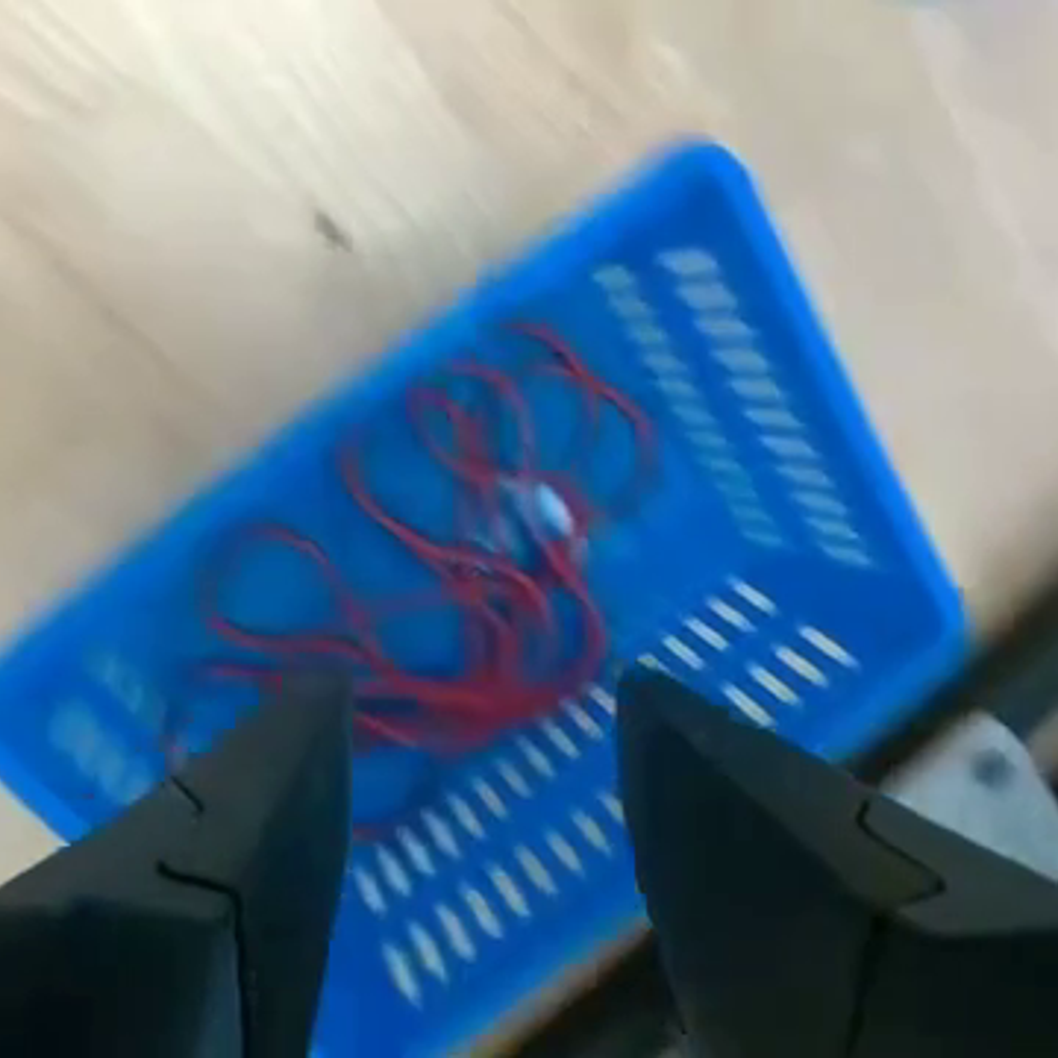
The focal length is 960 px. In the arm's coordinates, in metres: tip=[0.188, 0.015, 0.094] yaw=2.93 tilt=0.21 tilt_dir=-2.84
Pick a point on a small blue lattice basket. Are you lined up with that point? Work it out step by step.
Small blue lattice basket: pixel (489, 630)
Spot straight below the gripper: (369, 499)
Error right in the image ≈ 0.029 m
Error up in the image ≈ -0.033 m
Image right, in the arm's axes = (cos(yaw), sin(yaw)) = (cos(2.93), sin(2.93)) = (-0.978, 0.210)
Image up, in the arm's axes = (-sin(yaw), cos(yaw)) = (-0.210, -0.978)
Move = error right × image right + error up × image up = 0.029 × (-0.978, 0.210) + (-0.033) × (-0.210, -0.978) = (-0.021, 0.038) m
New position = tip + move = (0.188, 0.015) + (-0.021, 0.038) = (0.167, 0.053) m
Distance to move = √((-0.021)² + 0.038²) = 0.043 m
Lined up (within 0.02 m)? 0.043 ≥ 0.02, so no
